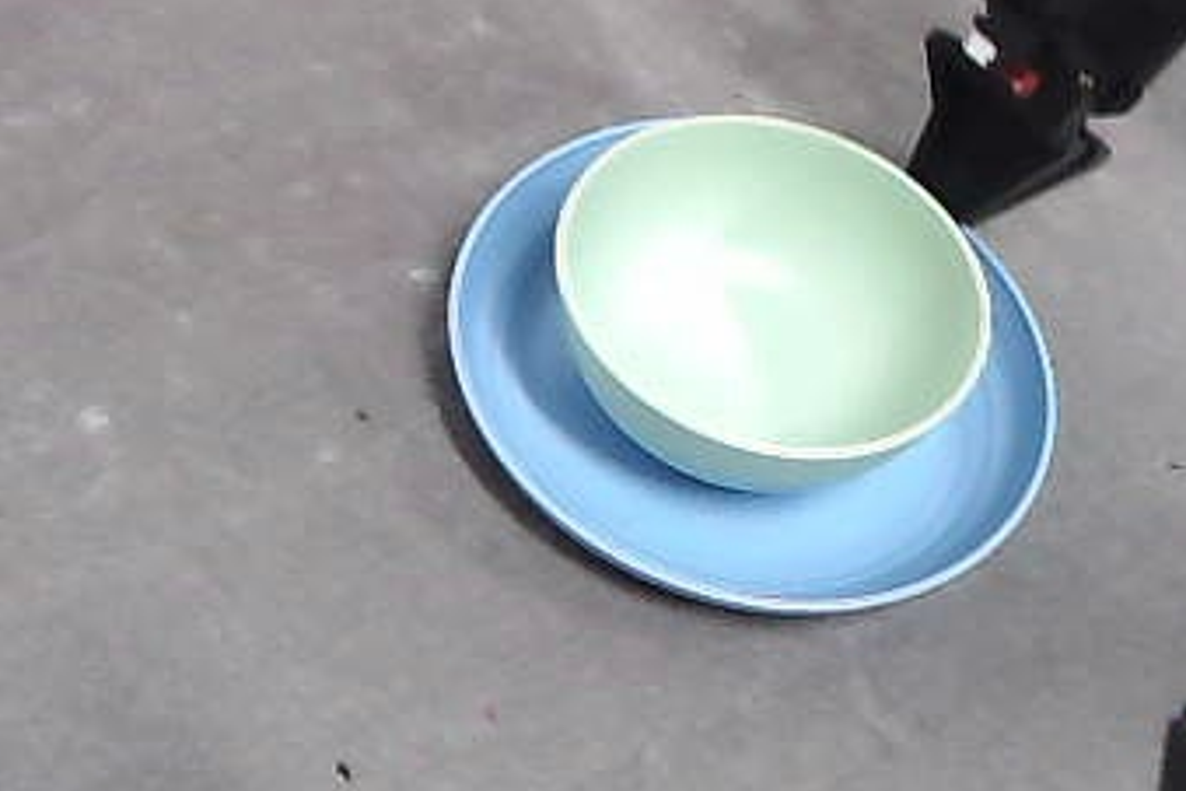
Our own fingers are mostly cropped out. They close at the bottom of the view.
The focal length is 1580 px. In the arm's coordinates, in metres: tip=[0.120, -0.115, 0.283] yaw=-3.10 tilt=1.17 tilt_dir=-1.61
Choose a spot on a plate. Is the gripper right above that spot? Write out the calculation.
Plate: pixel (645, 519)
Where the gripper would land: below the picture
Error right in the picture ~ 0.066 m
Error up in the picture ~ 0.247 m
Picture right, in the arm's axes = (cos(yaw), sin(yaw)) = (cos(-3.10), sin(-3.10)) = (-0.999, -0.042)
Picture up, in the arm's axes = (-sin(yaw), cos(yaw)) = (0.042, -0.999)
Move = error right * picture right + error up * picture up = 0.066 * (-0.999, -0.042) + 0.247 * (0.042, -0.999) = (-0.056, -0.250) m
Goal = tip + move = (0.120, -0.115) + (-0.056, -0.250) = (0.064, -0.365) m
Length of the move = sqrt((-0.056)**2 + (-0.250)**2) = 0.256 m
Lined up (within 0.02 m)? 0.256 >= 0.02, so no
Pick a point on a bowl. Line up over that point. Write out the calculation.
Bowl: pixel (767, 292)
Where the gripper would land: below the picture
Error right in the picture ~ 0.110 m
Error up in the picture ~ 0.348 m
Picture right, in the arm's axes = (cos(yaw), sin(yaw)) = (cos(-3.10), sin(-3.10)) = (-0.999, -0.042)
Picture up, in the arm's axes = (-sin(yaw), cos(yaw)) = (0.042, -0.999)
Move = error right * picture right + error up * picture up = 0.110 * (-0.999, -0.042) + 0.348 * (0.042, -0.999) = (-0.095, -0.352) m
Goal = tip + move = (0.120, -0.115) + (-0.095, -0.352) = (0.025, -0.467) m
Length of the move = sqrt((-0.095)**2 + (-0.352)**2) = 0.365 m
Lined up already (within 0.02 m)? 0.365 >= 0.02, so no
